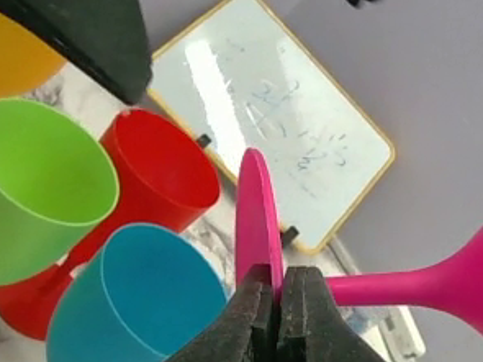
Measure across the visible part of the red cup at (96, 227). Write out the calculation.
Actual span: about 18.3 cm
Endpoints: (4, 321), (188, 136)
Span in pixels = sqrt((188 - 4)^2 + (321 - 136)^2) = 261 px
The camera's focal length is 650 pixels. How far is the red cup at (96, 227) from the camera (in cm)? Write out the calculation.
Distance = focal length * actual span / span in pixels = 650 * 18.3 / 261 = 45.6 cm
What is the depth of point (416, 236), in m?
0.86
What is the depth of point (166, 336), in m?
0.38
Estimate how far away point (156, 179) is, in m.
0.45
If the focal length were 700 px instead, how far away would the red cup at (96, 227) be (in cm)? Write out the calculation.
Distance = focal length * actual span / span in pixels = 700 * 18.3 / 261 = 49.1 cm
